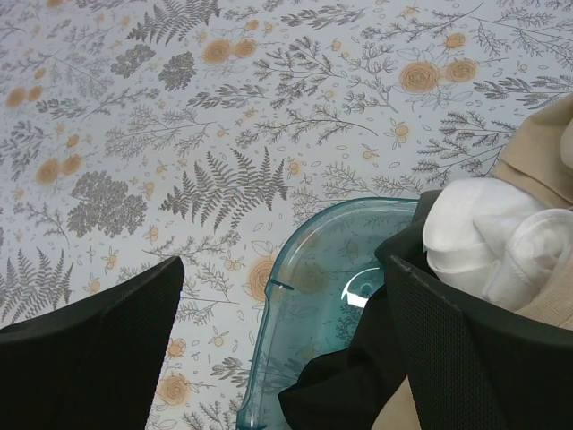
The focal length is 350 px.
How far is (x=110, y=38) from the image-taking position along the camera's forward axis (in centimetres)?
53.7

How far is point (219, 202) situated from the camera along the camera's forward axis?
15.47 inches

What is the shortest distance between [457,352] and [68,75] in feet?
2.114

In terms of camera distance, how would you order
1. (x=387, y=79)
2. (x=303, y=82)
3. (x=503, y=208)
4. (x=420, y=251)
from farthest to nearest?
(x=303, y=82)
(x=387, y=79)
(x=420, y=251)
(x=503, y=208)

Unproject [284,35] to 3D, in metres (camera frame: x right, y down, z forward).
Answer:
(-0.003, -0.231, 0.441)

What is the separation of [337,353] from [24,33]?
736 mm

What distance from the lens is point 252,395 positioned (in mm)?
243

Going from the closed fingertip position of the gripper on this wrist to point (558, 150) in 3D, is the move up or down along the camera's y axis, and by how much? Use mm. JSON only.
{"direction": "up", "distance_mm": 59}

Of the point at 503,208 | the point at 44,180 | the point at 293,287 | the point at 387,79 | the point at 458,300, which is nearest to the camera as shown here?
the point at 458,300

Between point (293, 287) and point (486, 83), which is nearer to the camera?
point (293, 287)

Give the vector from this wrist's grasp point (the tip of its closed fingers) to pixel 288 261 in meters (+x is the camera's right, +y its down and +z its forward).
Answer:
(0.003, 0.012, 0.116)

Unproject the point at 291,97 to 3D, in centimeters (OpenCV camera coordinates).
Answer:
(0.5, -14.2, 40.9)

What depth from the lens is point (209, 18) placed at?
488 mm

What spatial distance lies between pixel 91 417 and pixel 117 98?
50.4 centimetres

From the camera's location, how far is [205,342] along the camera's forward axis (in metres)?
0.349

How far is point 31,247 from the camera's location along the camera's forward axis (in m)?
0.452

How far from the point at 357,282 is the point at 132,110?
1.232ft

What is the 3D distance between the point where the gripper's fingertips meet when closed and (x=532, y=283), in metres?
0.123

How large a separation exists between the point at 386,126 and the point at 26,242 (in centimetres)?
47.3

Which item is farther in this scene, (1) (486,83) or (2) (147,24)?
(2) (147,24)

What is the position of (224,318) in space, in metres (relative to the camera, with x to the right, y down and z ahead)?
(-0.062, 0.099, 0.351)

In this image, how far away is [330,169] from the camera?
0.367 metres

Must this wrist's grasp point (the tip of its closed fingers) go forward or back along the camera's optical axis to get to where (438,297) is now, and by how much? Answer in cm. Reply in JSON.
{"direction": "back", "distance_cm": 5.3}

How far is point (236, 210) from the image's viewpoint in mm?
384

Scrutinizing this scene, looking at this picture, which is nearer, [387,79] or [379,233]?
[379,233]

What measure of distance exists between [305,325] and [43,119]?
50.3 centimetres

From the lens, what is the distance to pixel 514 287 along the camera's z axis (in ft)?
0.575
